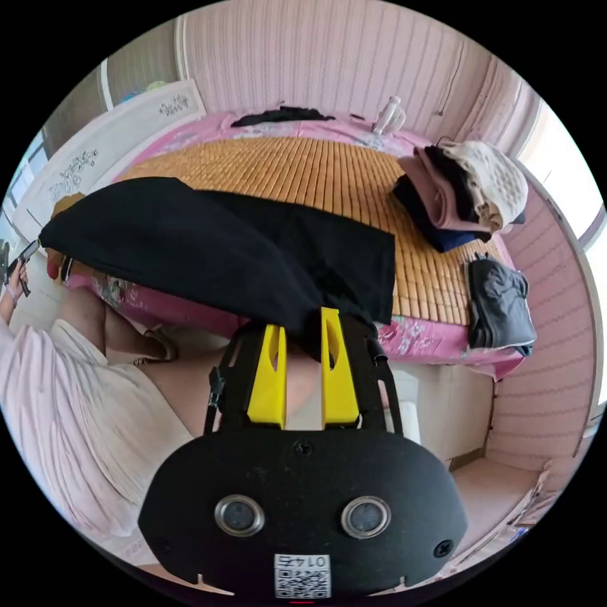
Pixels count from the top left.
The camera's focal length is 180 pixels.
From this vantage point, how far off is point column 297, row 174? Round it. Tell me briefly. Around 50 cm.
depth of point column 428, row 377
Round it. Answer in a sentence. Its depth is about 86 cm.
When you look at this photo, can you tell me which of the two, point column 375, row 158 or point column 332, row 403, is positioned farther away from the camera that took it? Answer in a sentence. That would be point column 375, row 158.
